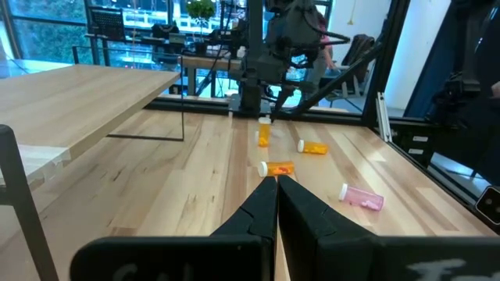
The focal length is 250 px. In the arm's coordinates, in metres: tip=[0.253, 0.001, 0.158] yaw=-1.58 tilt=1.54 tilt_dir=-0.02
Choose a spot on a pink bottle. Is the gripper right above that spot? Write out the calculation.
Pink bottle: at (353, 195)
Where the gripper would land: below the picture
Gap right in the picture ≈ 0.168 m
Gap up in the picture ≈ 0.248 m
Picture right, in the arm's axes = (cos(yaw), sin(yaw)) = (cos(-1.58), sin(-1.58)) = (-0.009, -1.000)
Picture up, in the arm's axes = (-sin(yaw), cos(yaw)) = (1.000, -0.009)
Move = gap right × picture right + gap up × picture up = 0.168 × (-0.009, -1.000) + 0.248 × (1.000, -0.009) = (0.246, -0.170) m
Goal = tip + move = (0.253, 0.001) + (0.246, -0.170) = (0.499, -0.169) m
Length of the move = √(0.246² + (-0.170)²) = 0.299 m
Lined up (within 0.02 m)? 0.299 ≥ 0.02, so no
